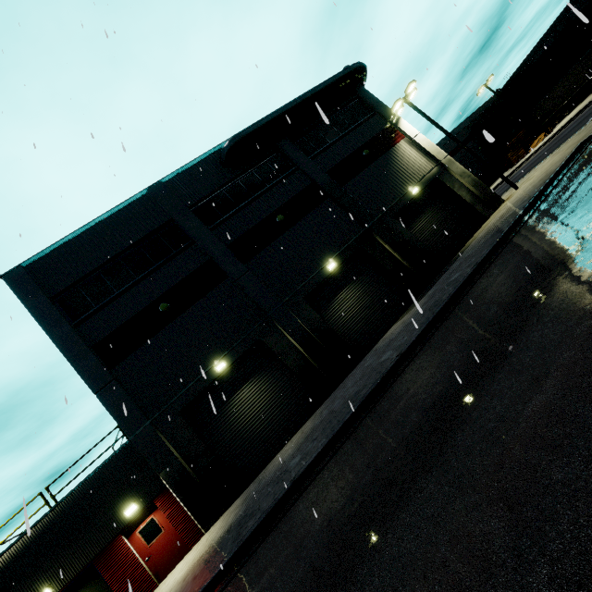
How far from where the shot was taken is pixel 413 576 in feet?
10.7

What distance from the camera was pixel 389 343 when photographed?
12703 millimetres

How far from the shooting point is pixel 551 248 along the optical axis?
24.8 ft

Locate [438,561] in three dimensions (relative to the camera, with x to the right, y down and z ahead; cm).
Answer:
(152, 283, 315)

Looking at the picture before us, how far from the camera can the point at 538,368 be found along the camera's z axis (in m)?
4.32

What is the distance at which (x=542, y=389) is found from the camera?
3.93 metres

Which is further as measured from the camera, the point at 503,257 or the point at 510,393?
the point at 503,257

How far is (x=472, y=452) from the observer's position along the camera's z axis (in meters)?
4.04

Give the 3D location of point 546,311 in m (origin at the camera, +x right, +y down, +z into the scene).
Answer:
(4.57, 0.28, 5.40)

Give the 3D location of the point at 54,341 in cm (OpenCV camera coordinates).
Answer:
(-1097, 208, 1343)

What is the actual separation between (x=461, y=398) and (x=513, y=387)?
107cm

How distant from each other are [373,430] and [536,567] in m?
5.09

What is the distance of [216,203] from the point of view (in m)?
17.3

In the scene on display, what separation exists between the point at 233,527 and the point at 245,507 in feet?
2.79

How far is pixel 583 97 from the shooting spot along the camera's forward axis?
3975cm

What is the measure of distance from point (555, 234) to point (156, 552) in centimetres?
1764

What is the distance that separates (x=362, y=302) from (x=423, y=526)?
1330 cm

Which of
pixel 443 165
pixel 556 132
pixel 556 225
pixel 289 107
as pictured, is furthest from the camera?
pixel 556 132

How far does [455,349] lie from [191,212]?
1468 cm

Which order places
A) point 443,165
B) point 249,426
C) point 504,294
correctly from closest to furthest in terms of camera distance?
1. point 504,294
2. point 249,426
3. point 443,165

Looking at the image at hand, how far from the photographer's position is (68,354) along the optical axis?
1333cm

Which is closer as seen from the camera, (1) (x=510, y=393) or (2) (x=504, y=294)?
(1) (x=510, y=393)

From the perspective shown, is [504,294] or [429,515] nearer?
[429,515]
